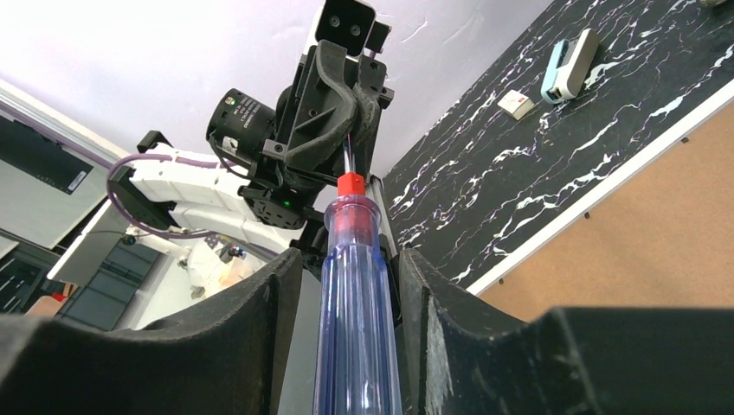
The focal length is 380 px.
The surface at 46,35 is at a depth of 63cm.
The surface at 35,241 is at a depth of 259cm.
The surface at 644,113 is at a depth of 38cm.
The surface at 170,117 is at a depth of 72cm.
